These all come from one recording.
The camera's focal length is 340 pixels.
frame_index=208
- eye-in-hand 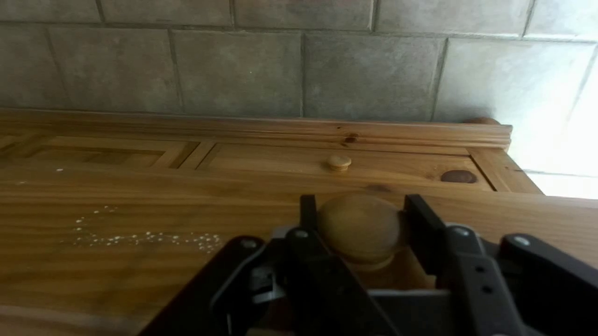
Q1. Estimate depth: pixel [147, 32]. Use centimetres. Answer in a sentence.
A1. It's roughly 78.9 cm from the lens.

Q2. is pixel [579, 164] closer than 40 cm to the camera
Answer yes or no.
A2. No.

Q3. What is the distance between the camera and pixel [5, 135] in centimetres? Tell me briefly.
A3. Estimated at 77.5 cm.

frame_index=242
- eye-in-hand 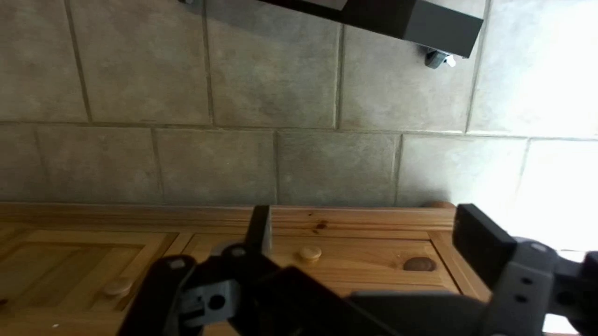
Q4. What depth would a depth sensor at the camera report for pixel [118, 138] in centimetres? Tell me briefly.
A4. Roughly 86.7 cm from the viewpoint.

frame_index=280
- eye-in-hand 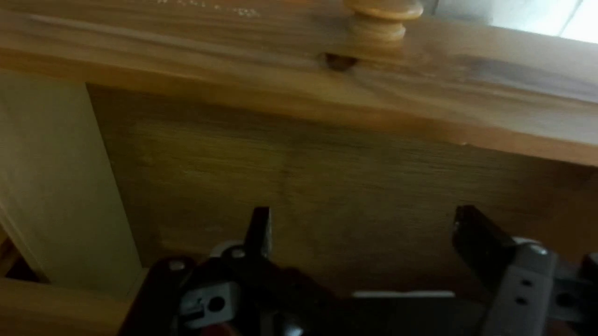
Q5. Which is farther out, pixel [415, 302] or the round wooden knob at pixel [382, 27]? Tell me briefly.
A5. The round wooden knob at pixel [382, 27].

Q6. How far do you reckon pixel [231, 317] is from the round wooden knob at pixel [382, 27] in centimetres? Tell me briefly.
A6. About 16.1 cm apart.

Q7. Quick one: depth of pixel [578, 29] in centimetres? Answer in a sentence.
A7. Pixel [578, 29] sits about 79.8 cm away.

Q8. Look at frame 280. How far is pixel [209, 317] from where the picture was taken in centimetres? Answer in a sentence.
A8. I'd say 11.5 cm.

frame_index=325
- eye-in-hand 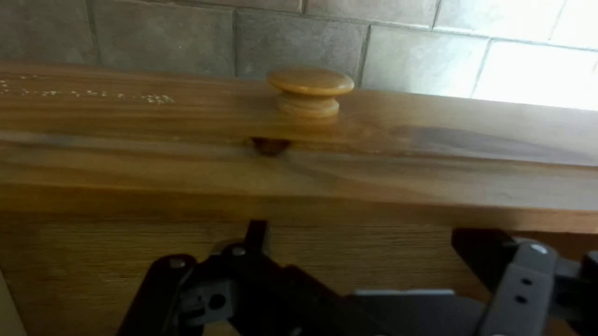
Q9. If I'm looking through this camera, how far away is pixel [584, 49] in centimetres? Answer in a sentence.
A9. That's 87.3 cm.

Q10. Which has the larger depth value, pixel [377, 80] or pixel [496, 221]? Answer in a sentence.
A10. It's pixel [377, 80].

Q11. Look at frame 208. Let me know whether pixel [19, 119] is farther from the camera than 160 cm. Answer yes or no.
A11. No.

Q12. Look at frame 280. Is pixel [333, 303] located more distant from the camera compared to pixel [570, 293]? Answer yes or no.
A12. No.

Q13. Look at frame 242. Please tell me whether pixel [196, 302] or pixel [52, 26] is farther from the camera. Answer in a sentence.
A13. Pixel [52, 26] is farther.

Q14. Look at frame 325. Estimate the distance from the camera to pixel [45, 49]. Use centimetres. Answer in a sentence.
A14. It's about 76.5 cm away.

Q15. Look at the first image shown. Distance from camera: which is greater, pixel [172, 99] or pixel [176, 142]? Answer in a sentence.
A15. Pixel [172, 99] is further.

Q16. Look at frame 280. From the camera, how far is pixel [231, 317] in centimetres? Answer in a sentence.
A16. The depth is 11.5 cm.

